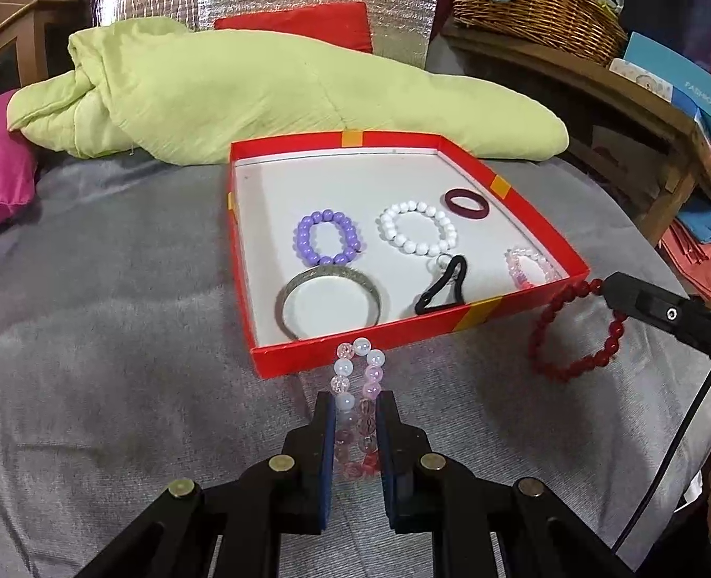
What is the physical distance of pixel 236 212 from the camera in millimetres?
251

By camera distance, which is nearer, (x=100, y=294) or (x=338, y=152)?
(x=100, y=294)

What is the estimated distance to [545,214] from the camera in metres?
0.342

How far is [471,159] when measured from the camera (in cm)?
34.0

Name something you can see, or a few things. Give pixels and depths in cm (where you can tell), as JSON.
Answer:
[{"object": "red box", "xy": [519, 206], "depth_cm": 28.8}, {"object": "black hair tie", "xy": [443, 291]}, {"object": "maroon ring", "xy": [464, 203]}, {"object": "pink bead bracelet", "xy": [530, 268]}, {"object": "silver bangle", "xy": [331, 302]}, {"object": "wicker basket", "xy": [534, 4]}]

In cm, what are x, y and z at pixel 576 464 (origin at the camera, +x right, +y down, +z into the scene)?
(13.5, 10.2, 14.0)

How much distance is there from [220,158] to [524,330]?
0.359m

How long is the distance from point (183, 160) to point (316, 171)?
0.166 metres

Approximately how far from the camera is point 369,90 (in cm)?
35.1

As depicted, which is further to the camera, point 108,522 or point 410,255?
point 410,255

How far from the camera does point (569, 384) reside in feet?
0.582

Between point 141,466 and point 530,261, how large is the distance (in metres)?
0.317

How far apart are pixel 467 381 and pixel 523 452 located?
0.055 m

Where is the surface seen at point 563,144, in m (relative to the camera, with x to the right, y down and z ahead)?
(0.366, -0.265, 0.444)

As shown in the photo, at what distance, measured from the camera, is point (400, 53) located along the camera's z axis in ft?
2.580

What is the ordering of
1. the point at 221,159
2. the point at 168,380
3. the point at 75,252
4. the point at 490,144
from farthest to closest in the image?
the point at 490,144 > the point at 221,159 > the point at 75,252 > the point at 168,380

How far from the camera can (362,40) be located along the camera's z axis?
2.261 ft

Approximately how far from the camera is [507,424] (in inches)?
6.18
